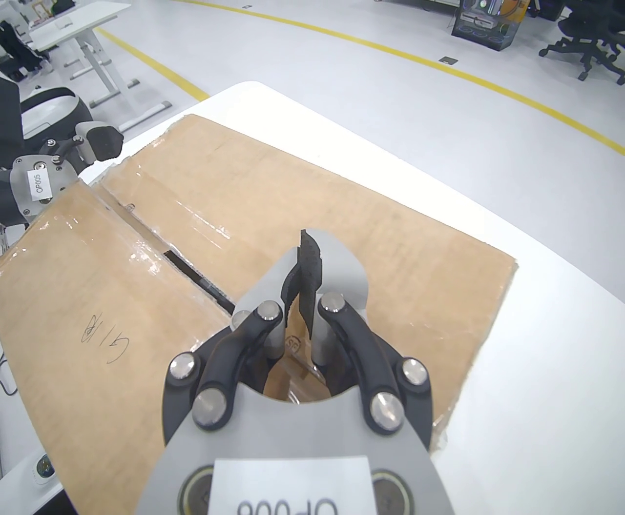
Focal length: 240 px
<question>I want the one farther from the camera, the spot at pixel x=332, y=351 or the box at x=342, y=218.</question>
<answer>the box at x=342, y=218</answer>
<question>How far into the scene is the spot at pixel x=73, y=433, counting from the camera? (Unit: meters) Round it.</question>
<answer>0.11m</answer>
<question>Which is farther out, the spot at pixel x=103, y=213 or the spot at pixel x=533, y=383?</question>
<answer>the spot at pixel x=533, y=383</answer>
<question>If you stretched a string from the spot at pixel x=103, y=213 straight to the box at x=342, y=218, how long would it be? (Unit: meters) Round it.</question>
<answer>0.18m</answer>
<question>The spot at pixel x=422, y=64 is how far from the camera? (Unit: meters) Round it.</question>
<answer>1.68m</answer>
